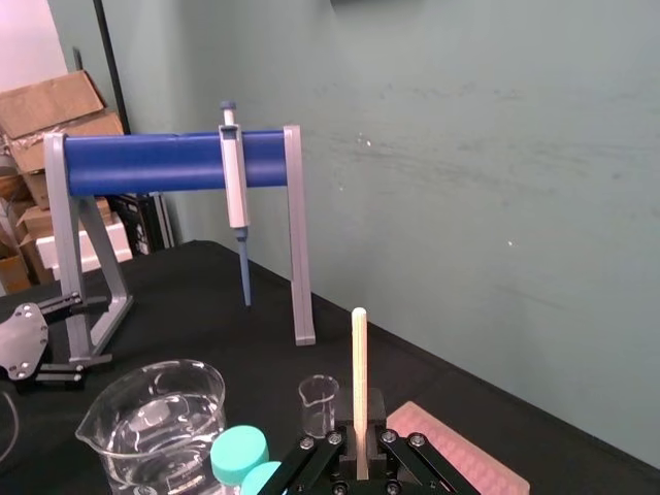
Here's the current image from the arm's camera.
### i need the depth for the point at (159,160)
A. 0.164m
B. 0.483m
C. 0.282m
B. 0.483m

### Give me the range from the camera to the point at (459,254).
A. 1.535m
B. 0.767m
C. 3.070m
B. 0.767m

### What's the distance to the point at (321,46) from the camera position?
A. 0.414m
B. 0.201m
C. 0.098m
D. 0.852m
D. 0.852m

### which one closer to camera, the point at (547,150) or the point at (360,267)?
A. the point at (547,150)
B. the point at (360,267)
A. the point at (547,150)

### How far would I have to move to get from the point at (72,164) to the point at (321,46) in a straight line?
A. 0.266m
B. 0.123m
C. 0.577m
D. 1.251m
C. 0.577m

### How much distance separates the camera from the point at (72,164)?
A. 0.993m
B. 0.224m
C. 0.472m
C. 0.472m

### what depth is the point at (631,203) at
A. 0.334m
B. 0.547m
B. 0.547m

